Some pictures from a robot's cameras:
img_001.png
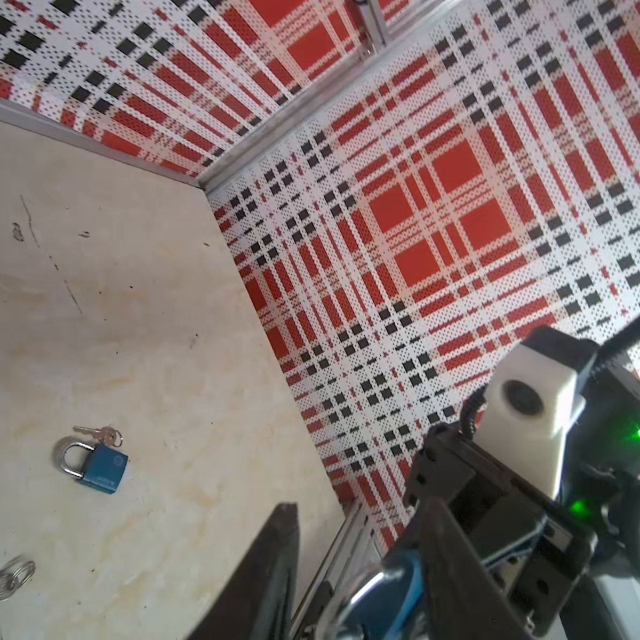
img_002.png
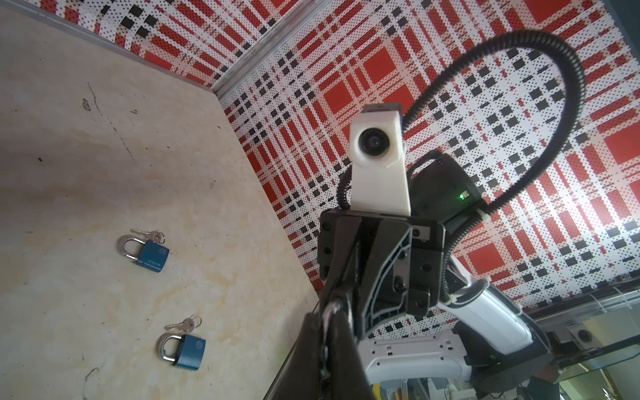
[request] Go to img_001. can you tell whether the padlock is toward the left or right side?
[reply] left
